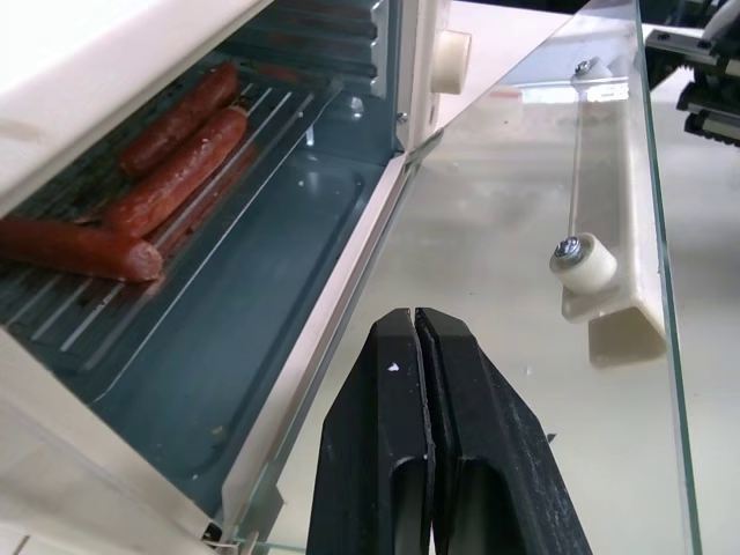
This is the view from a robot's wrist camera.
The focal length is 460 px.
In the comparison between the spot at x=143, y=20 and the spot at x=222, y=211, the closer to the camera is the spot at x=143, y=20.
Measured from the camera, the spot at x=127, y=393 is 21 cm away.
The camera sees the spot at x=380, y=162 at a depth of 31 cm.
